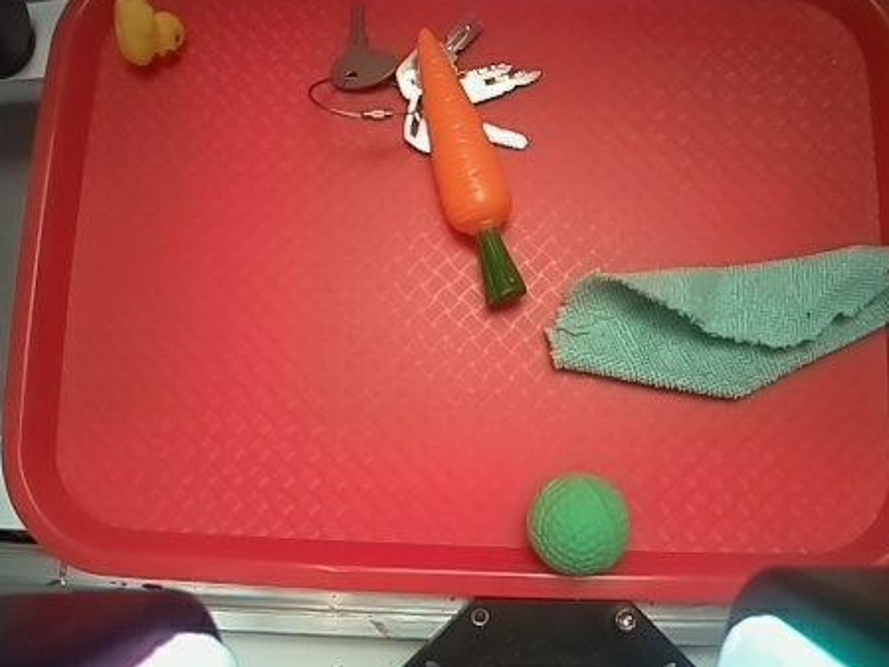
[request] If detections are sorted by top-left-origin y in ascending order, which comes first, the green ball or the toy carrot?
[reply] the toy carrot
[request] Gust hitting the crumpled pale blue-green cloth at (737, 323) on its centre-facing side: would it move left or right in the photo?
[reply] right
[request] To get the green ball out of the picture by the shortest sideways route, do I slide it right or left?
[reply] right
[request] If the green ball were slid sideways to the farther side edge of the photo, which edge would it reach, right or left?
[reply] left
